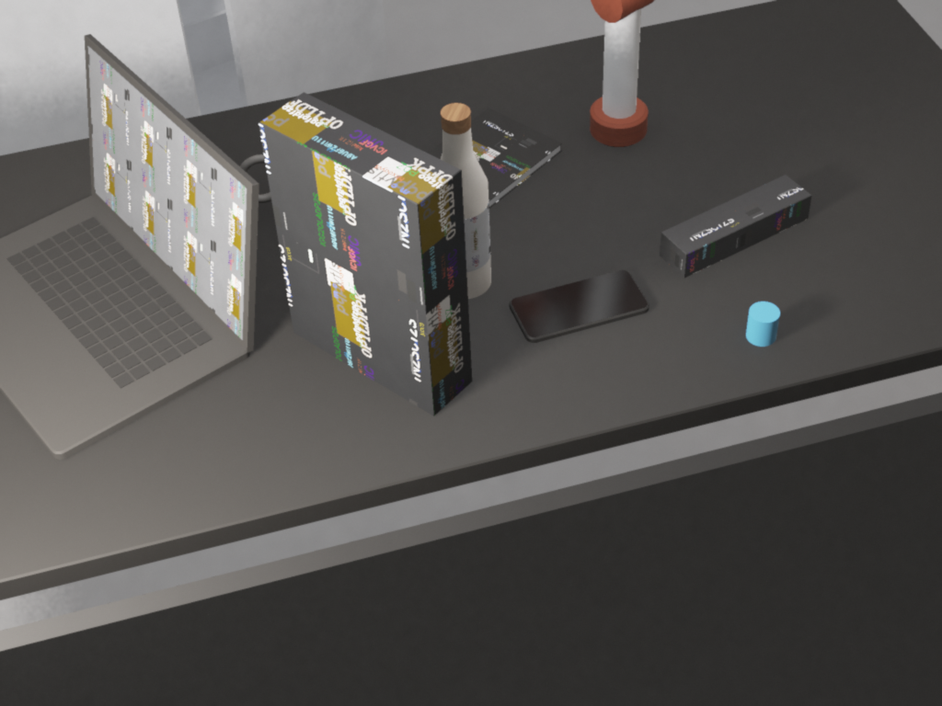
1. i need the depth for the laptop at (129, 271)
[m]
1.71 meters.
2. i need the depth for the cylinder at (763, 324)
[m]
1.59 meters.
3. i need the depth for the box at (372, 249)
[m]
1.45 meters.
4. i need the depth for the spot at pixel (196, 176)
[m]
1.58 meters.
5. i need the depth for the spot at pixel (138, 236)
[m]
1.74 meters.
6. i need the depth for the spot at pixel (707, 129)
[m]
1.88 meters.
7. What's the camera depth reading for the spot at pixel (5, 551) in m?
1.46 meters, roughly.
